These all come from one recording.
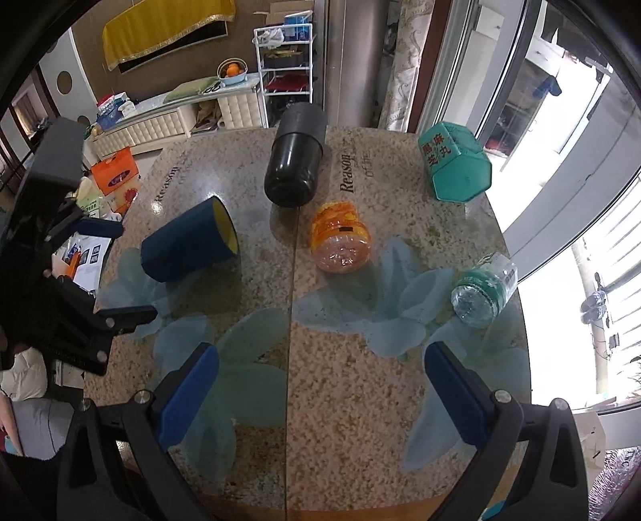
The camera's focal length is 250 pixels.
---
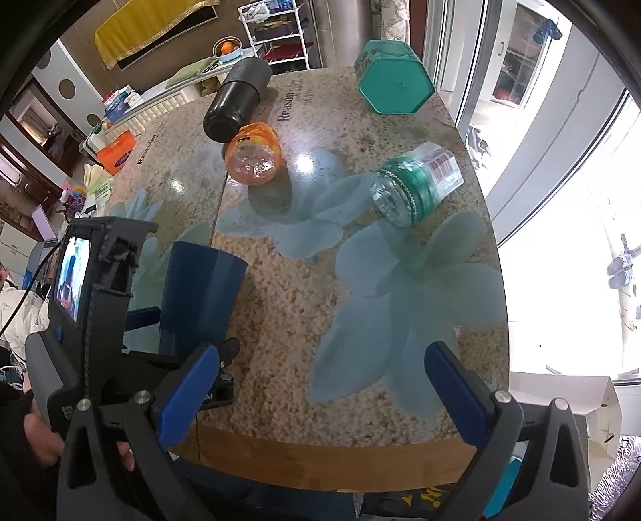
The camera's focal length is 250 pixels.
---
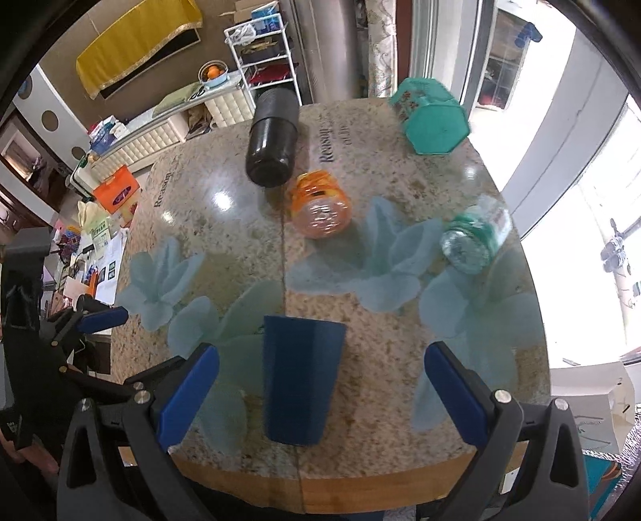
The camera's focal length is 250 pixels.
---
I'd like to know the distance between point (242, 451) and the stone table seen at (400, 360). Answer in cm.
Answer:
~21.1cm
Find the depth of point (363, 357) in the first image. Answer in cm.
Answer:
~25.0cm
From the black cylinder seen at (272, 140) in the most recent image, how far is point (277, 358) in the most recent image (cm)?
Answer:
~26.7cm
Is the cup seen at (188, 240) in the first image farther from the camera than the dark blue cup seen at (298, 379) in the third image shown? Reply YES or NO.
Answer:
YES
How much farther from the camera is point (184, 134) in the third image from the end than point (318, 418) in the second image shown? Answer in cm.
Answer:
124.5cm
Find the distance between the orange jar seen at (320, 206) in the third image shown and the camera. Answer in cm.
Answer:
~24.6cm
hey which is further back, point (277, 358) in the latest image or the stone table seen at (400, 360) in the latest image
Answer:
the stone table seen at (400, 360) in the latest image
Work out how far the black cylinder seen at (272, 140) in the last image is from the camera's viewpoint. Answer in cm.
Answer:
~28.9cm
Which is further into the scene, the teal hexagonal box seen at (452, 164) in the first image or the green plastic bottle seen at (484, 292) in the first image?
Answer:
the teal hexagonal box
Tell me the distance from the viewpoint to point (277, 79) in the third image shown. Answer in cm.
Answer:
~116.4cm
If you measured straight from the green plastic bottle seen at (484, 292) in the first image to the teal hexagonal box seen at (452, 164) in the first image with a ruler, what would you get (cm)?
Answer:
~17.7cm
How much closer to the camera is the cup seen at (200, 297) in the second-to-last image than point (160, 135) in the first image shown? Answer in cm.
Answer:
121.9cm
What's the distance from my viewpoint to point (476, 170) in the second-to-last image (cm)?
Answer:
~104.7cm
